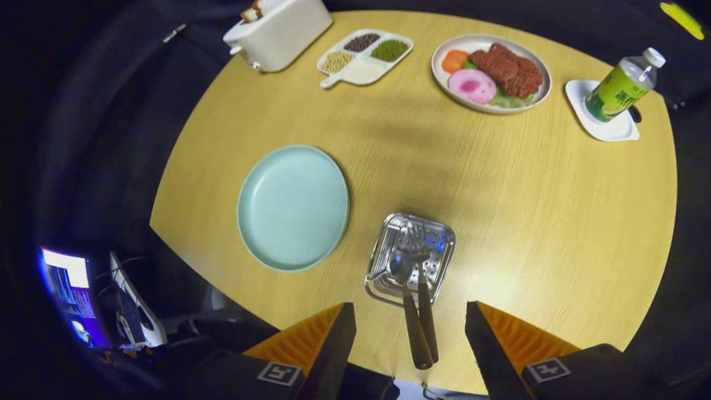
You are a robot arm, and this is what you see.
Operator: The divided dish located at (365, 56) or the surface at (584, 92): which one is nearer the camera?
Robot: The surface at (584, 92) is in front.
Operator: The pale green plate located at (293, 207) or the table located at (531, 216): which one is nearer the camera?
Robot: The table is in front.
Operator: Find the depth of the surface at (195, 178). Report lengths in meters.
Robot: It's 0.51 m away.
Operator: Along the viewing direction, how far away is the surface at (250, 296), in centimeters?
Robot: Maybe 40 cm.
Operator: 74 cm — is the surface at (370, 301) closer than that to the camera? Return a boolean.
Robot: True
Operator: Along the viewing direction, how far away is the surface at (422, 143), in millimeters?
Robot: Roughly 354 mm.
